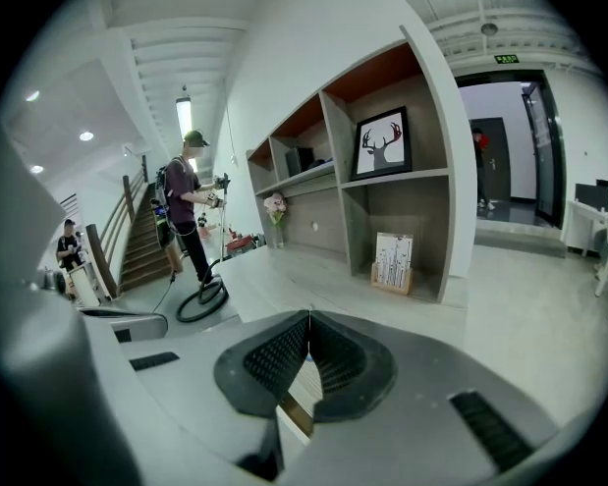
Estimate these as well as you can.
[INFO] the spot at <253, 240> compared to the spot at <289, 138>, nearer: the spot at <289, 138>
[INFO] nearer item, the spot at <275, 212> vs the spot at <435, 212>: the spot at <435, 212>
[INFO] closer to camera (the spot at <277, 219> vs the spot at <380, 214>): the spot at <380, 214>
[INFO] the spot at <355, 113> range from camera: 35.0 cm
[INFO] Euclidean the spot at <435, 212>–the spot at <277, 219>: 70.2 cm
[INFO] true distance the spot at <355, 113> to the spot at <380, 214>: 33.2 cm
